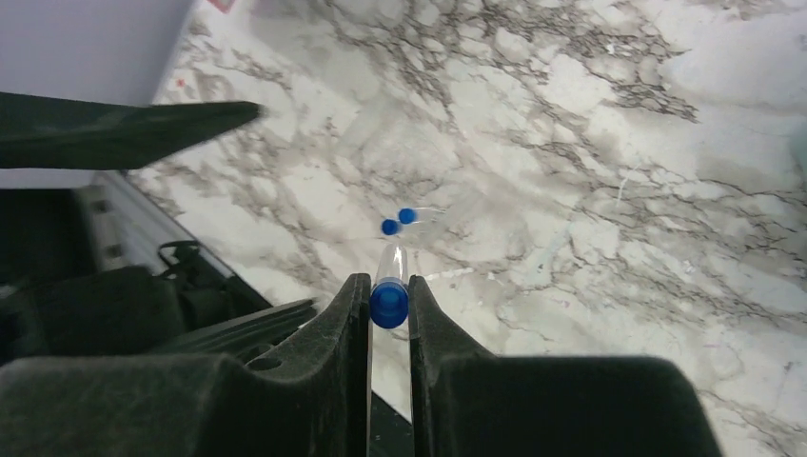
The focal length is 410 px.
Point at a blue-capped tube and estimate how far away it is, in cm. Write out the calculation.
Position in the image: (387, 295)
Edges: (374, 286), (406, 286)
Size in pixels = 406 - 374 = 32 px
Real size ≈ 1.0 cm
Depth = focal length · real size / size in pixels = 410 · 1.0 / 32 = 12.8 cm
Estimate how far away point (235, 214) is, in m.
0.501
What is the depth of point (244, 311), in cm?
48.8
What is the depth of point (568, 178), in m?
0.363
